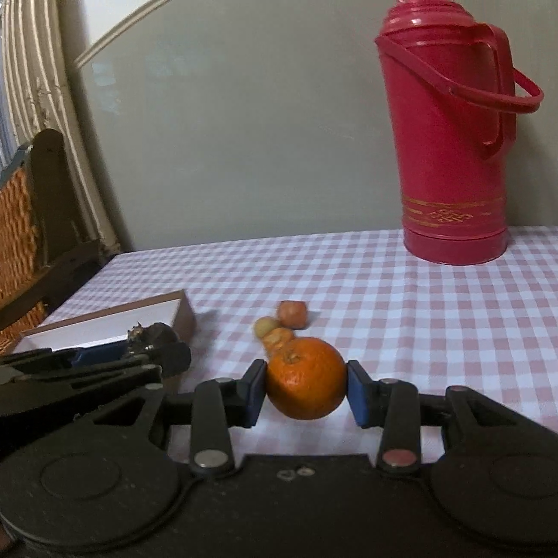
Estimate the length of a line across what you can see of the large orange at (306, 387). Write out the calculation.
Physical span ≈ 3.5 cm
Opposite edges: (306, 337), (306, 419)
Apparent span = 419 - 337 = 82 px
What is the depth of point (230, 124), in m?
0.511
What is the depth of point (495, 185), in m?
0.315
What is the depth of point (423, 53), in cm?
24.9
